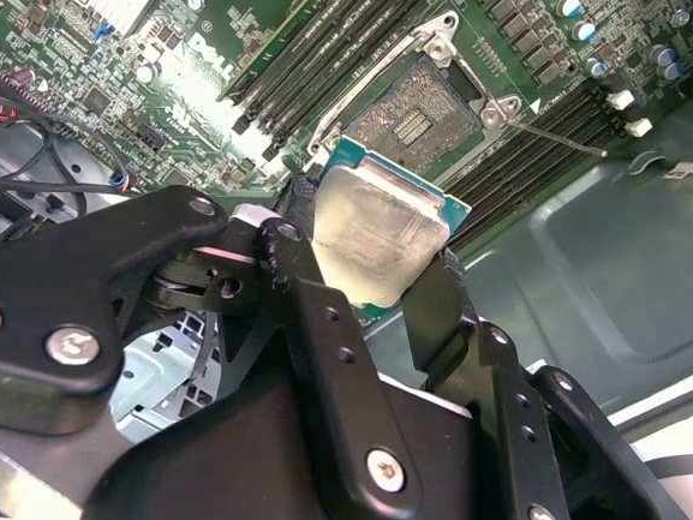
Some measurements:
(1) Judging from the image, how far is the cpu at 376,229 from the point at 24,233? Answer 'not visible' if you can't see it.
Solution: Roughly 19.4 centimeters.
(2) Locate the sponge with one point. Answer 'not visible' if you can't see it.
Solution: not visible
